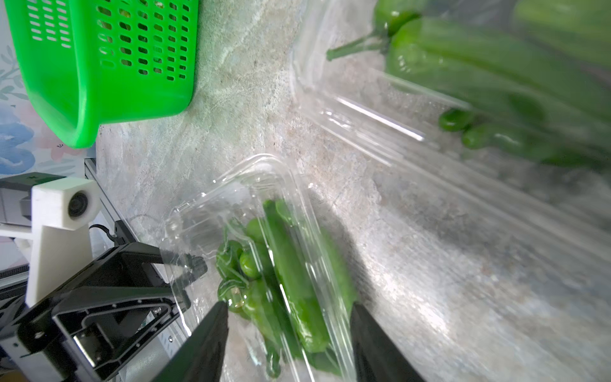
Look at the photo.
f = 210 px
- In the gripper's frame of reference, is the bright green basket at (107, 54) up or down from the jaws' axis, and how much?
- 10.0 centimeters up
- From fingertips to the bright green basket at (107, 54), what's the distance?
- Approx. 19.4 centimeters
